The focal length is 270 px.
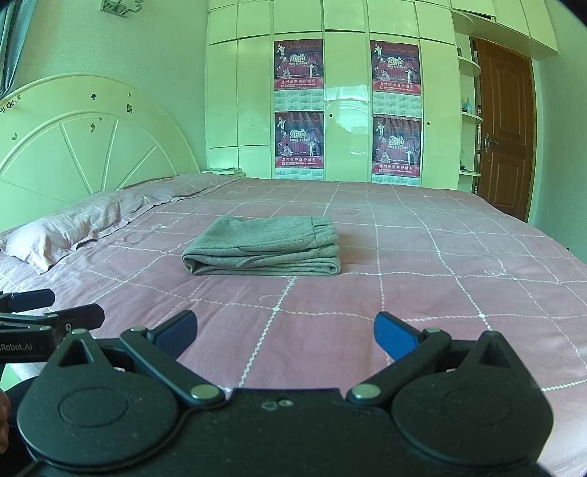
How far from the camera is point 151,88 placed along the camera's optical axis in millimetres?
1333

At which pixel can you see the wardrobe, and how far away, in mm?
(349, 109), 1863 mm

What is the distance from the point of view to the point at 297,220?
2.104 feet

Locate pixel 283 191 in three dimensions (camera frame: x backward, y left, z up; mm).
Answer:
(-1249, 28, 275)

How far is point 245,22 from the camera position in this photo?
1.666m

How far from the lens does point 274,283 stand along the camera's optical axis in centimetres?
46.0

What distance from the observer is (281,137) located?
2.041m

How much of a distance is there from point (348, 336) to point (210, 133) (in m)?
2.244

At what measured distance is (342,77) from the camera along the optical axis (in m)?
1.770

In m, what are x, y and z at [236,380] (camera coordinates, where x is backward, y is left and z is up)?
(-0.259, 0.055, -0.133)

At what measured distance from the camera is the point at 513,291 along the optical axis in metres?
0.382

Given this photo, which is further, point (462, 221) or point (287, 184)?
point (287, 184)

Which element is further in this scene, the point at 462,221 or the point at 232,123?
the point at 232,123

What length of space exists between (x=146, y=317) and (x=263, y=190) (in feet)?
3.304

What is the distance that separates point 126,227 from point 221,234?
1.446 feet

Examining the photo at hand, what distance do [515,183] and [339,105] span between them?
203.2cm

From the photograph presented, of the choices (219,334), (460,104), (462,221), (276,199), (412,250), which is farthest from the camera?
(460,104)

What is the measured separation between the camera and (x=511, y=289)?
388 millimetres
